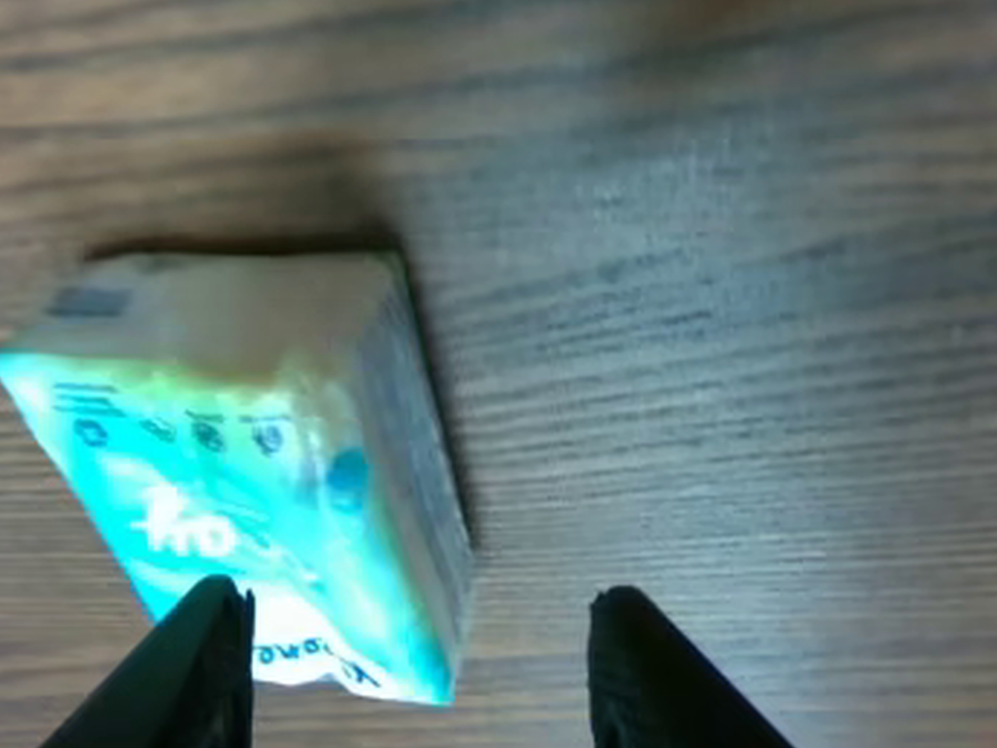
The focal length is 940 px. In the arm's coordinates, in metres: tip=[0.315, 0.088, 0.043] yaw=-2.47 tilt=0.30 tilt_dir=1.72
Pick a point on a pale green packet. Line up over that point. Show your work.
Pale green packet: at (213, 378)
Going straight down, the gripper lands at: (502, 313)
Error right in the picture: about -0.032 m
Error up in the picture: about 0.008 m, ignoring height (the point only appears below the landing spot because of the viewpoint)
Picture right, in the arm's axes = (cos(yaw), sin(yaw)) = (cos(-2.47), sin(-2.47)) = (-0.783, -0.622)
Picture up, in the arm's axes = (-sin(yaw), cos(yaw)) = (0.622, -0.783)
Move = error right * picture right + error up * picture up = -0.032 * (-0.783, -0.622) + 0.008 * (0.622, -0.783) = (0.030, 0.014) m
Target = tip + move = (0.315, 0.088) + (0.030, 0.014) = (0.345, 0.102) m
Distance to move = sqrt(0.030^2 + 0.014^2) = 0.033 m
Lined up to begin with (within 0.02 m)? 0.033 >= 0.02, so no
